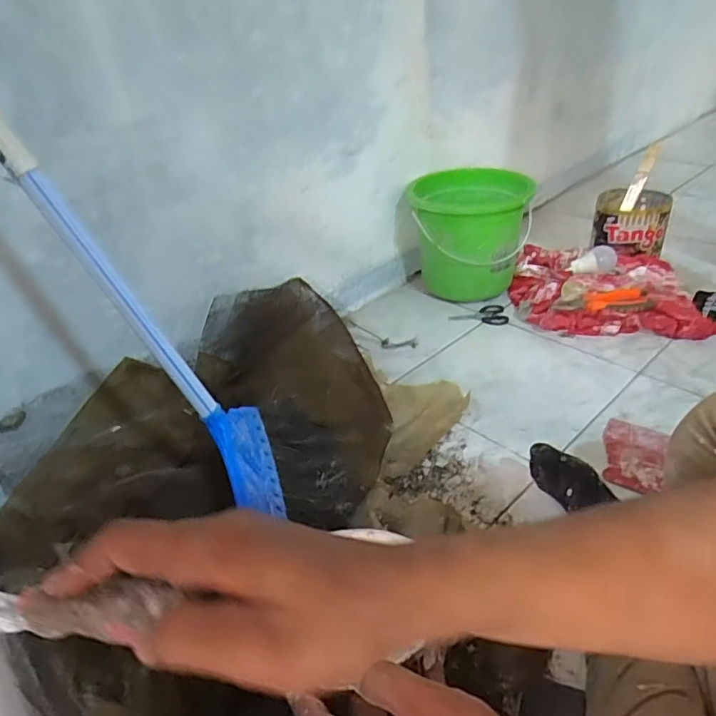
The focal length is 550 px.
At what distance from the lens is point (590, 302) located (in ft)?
3.599

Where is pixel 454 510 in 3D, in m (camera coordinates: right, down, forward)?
(0.124, 0.196, 0.704)

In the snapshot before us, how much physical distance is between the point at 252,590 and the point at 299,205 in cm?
91.8

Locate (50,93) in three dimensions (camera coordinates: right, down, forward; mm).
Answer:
(-390, -337, 696)

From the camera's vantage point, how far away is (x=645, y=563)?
27.9 centimetres

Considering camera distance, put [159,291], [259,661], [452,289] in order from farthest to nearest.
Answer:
[452,289], [159,291], [259,661]

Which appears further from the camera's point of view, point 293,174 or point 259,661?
point 293,174

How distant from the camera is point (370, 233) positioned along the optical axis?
1.207m

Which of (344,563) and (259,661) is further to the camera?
(344,563)

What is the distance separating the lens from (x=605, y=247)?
47.50 inches

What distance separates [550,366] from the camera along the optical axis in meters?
0.999

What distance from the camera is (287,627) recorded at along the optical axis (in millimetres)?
212

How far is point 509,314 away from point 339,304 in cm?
36.7

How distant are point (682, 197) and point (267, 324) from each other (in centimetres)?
154.6

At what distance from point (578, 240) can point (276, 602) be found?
1.661m

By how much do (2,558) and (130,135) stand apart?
0.586m

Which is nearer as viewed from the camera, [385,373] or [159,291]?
[159,291]

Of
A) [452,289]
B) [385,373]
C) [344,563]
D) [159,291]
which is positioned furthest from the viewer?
[452,289]

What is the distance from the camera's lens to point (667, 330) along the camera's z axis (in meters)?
1.058

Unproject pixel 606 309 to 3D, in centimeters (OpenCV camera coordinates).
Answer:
(48.9, -9.5, 107.7)

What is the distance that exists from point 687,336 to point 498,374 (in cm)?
39.0

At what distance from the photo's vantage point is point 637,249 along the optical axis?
1253mm

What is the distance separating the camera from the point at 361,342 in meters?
1.092
